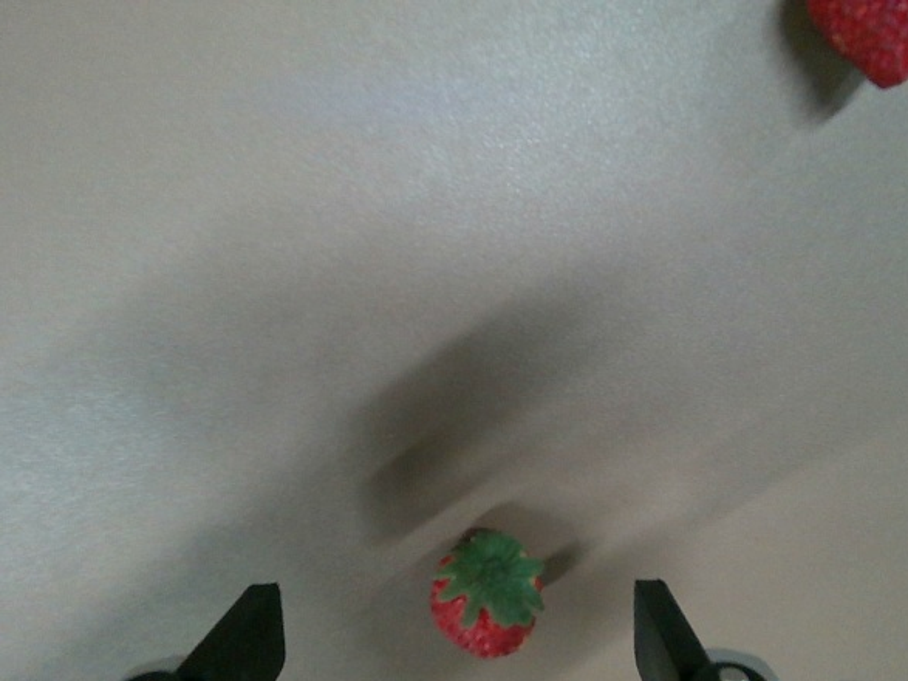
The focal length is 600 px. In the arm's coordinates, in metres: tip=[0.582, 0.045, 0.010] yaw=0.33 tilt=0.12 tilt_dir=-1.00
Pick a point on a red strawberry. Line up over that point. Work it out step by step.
Red strawberry: pixel (885, 37)
Where the gripper would land: (459, 591)
Gap right in the picture ≈ 0.096 m
Gap up in the picture ≈ 0.136 m
Picture right, in the arm's axes = (cos(yaw), sin(yaw)) = (cos(0.33), sin(0.33)) = (0.946, 0.324)
Picture up, in the arm's axes = (-sin(yaw), cos(yaw)) = (-0.324, 0.946)
Move = gap right × picture right + gap up × picture up = 0.096 × (0.946, 0.324) + 0.136 × (-0.324, 0.946) = (0.047, 0.160) m
New position = tip + move = (0.582, 0.045) + (0.047, 0.160) = (0.629, 0.205) m
Length of the move = √(0.047² + 0.160²) = 0.167 m
Lined up before moving (within 0.02 m)? 0.167 ≥ 0.02, so no
